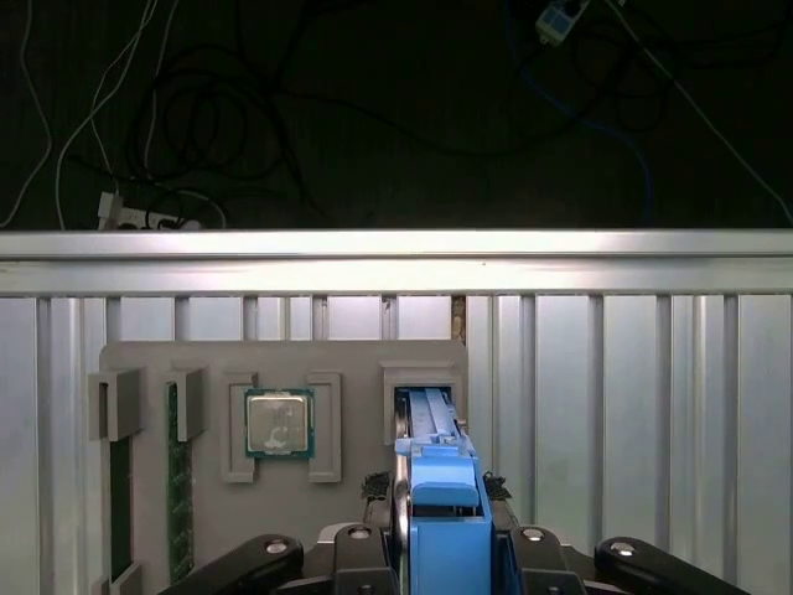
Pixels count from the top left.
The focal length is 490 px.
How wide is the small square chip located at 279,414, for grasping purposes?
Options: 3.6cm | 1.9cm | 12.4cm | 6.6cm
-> 3.6cm
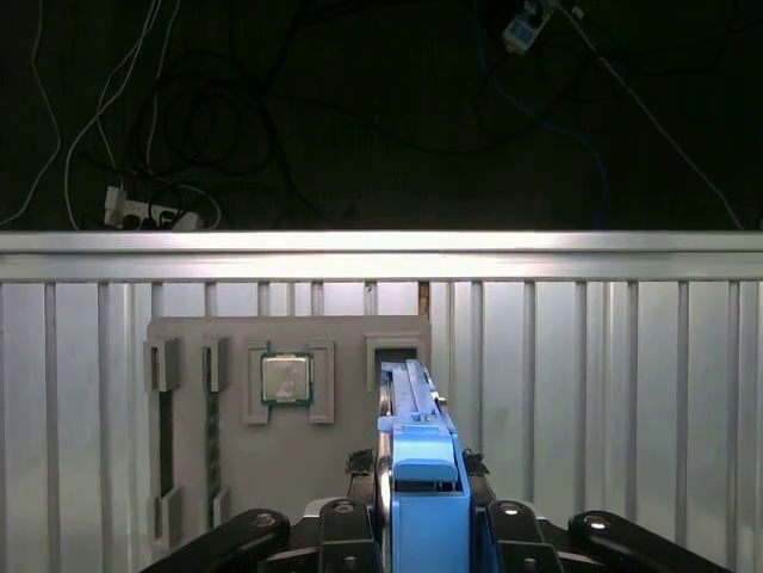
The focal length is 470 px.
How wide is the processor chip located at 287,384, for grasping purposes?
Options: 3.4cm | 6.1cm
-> 3.4cm
